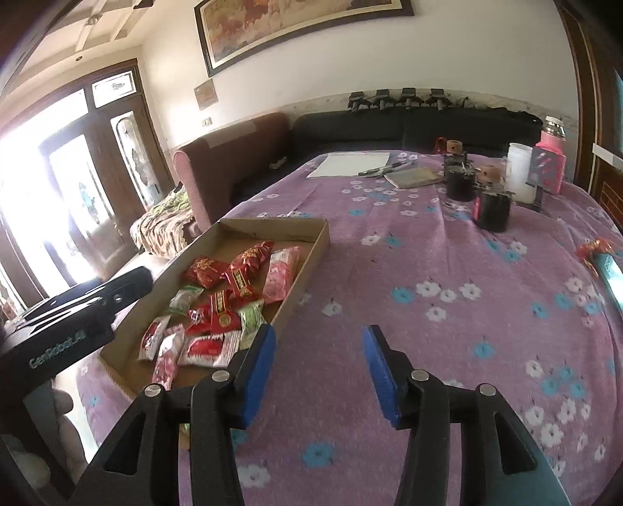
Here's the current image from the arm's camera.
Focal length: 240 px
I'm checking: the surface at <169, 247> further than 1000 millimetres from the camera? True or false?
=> True
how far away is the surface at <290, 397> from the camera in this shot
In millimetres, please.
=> 177 millimetres
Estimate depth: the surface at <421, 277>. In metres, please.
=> 0.251 metres
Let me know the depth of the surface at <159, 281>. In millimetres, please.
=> 287 millimetres
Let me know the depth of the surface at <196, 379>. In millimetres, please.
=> 194 millimetres
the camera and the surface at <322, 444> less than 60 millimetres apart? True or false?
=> False
